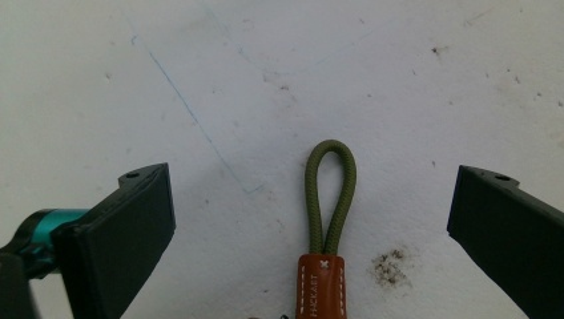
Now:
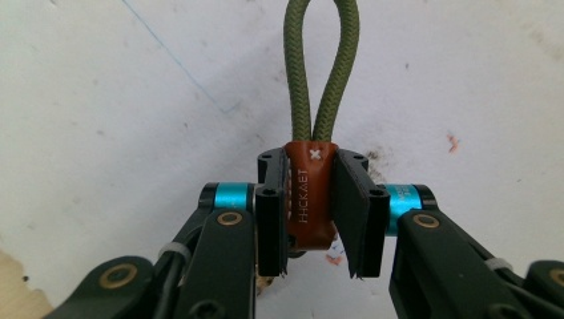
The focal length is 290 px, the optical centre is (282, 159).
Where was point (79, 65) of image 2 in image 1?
[116, 134]
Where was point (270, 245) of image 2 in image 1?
moved
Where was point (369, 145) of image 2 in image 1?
[393, 242]
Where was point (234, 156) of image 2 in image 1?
[252, 239]
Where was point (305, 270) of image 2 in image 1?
out of view
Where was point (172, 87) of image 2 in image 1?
[199, 162]
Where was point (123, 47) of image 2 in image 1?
[160, 120]
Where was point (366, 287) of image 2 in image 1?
out of view
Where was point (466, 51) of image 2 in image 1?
[494, 153]
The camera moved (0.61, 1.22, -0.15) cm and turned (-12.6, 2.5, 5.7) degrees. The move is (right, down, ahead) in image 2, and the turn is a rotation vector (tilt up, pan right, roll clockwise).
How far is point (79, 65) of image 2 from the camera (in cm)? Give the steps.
In image 1: (116, 134)
Lens distortion: small
Without the rotation = (116, 134) rotated by (12.6, -2.5, -5.7) degrees = (87, 85)
Shift in y = 85 - 65 = 20 px
Pixels from centre = 85 - 159 = -74 px
Depth = (focal length · move down - pixels from centre · move ahead) / shift = (290 · 1.22 - (-74) · (-0.15)) / 20 = (353.8 - 11.1) / 20 = 342.7 / 20 = 17.1 cm
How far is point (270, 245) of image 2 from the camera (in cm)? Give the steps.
In image 1: it moved, so can't triangulate
Depth by eye ≈ 7.8 cm
